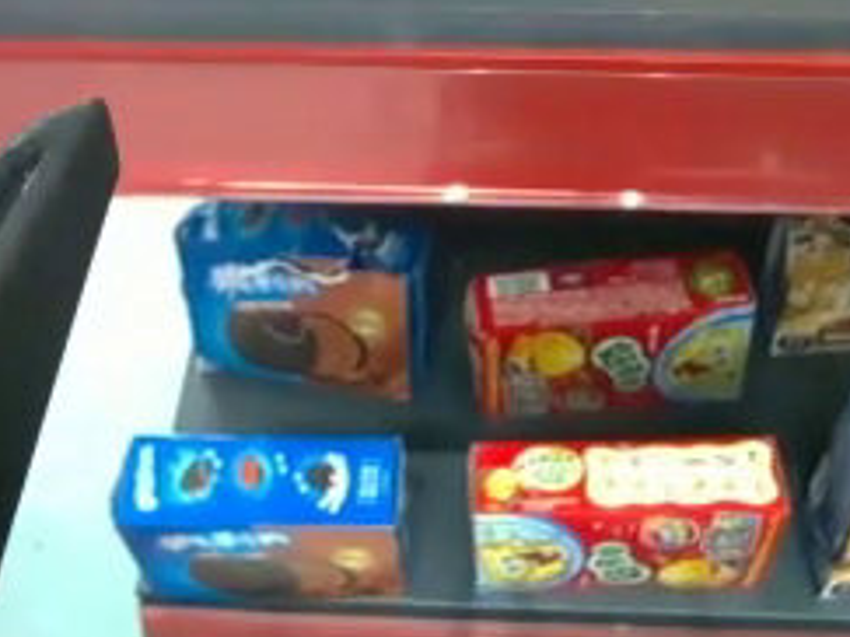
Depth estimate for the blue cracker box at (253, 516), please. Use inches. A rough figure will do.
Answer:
20 inches
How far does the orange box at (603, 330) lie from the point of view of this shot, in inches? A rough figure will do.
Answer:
23 inches
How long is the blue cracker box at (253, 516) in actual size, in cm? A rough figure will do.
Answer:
13 centimetres
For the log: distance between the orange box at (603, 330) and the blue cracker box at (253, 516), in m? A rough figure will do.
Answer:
0.19 metres
